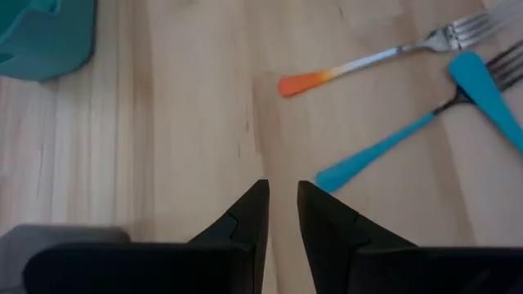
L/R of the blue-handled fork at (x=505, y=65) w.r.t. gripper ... right
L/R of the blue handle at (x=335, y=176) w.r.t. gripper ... right
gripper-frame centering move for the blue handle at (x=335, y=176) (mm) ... 45 right, 33 down
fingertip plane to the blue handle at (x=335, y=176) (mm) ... 87
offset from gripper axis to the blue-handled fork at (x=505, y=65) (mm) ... 157 right, 48 up
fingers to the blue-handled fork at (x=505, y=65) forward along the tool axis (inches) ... 3.7
